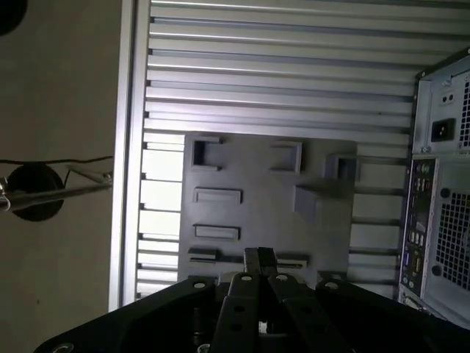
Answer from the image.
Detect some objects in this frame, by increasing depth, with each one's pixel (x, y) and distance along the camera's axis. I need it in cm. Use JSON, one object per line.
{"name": "gray plastic board", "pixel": [249, 201], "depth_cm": 36.5}
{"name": "metal stand pole", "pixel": [15, 201], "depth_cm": 47.0}

